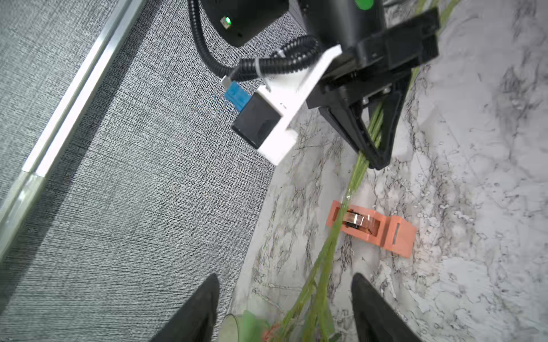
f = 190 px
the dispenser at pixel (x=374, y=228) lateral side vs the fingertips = right
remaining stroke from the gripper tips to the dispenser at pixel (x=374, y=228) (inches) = 5.5
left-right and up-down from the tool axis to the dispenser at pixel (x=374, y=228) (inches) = right by 5.0; down by 3.6
